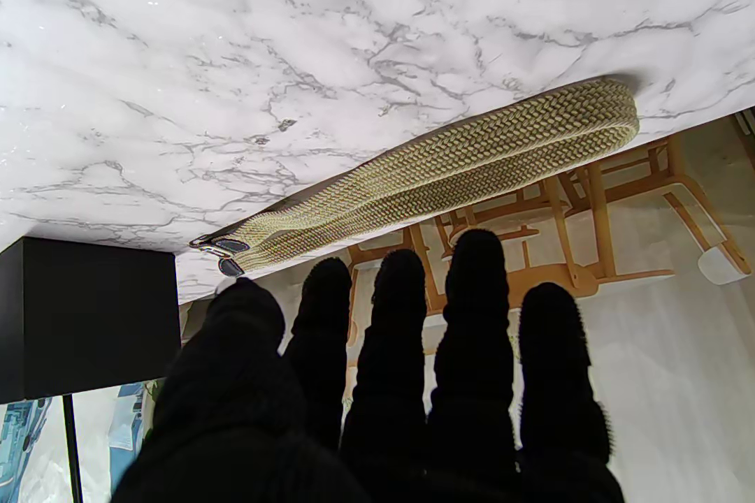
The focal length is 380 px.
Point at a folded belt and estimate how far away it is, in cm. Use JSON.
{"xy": [442, 174], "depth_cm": 29.4}
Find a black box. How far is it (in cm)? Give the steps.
Location: (72, 318)
Opposite edges: (76, 242), (78, 391)
Apparent span = sqrt((78 - 76)^2 + (391 - 242)^2) = 149 px
Physical span ≈ 14.3 cm
Depth = focal length * physical span / apparent span = 380 * 14.3 / 149 = 36.5 cm
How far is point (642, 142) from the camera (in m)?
0.359
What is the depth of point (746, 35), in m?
0.227
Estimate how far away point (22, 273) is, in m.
0.338
